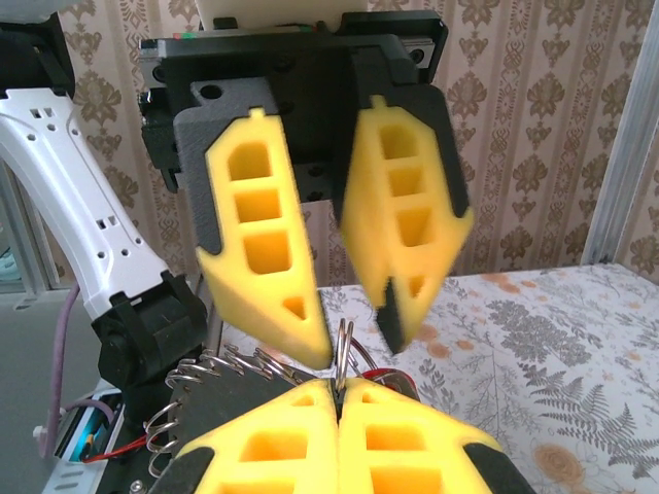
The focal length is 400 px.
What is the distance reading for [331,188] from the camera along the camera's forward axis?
16.2cm

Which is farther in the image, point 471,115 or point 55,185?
point 471,115

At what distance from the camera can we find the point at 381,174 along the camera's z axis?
10.7 centimetres

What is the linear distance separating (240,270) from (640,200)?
866mm

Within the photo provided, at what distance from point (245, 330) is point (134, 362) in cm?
28.0

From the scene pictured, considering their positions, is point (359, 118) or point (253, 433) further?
point (359, 118)

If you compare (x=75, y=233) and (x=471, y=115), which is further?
(x=471, y=115)

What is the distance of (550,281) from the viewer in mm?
675

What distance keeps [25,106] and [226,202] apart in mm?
332

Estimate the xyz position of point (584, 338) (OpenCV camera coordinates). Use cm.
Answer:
(33.8, 12.3, 53.4)

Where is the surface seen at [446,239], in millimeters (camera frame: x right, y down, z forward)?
(30, -2, 105)

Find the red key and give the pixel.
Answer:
(383, 374)

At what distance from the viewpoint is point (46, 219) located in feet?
1.09

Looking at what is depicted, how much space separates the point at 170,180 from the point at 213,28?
2.21 inches

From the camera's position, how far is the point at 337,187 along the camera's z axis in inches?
6.02

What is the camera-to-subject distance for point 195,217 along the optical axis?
0.10 metres

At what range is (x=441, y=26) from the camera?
134mm

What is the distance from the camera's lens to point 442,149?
11.1 centimetres
